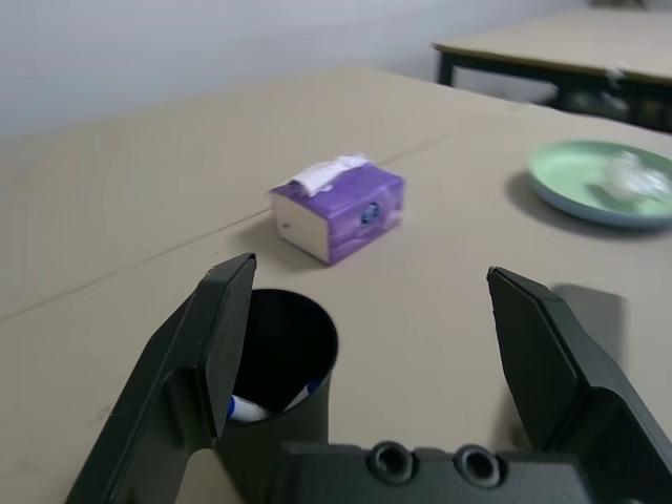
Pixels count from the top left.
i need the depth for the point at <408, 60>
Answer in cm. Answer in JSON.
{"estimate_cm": 183.8}
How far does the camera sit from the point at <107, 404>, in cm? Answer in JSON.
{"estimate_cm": 31.1}
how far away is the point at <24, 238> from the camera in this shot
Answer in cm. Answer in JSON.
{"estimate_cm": 50.2}
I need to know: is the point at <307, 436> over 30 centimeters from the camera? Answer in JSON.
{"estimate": false}
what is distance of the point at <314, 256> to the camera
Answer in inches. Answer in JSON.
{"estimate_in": 17.9}
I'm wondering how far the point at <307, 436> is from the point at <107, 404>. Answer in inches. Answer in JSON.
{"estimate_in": 7.7}
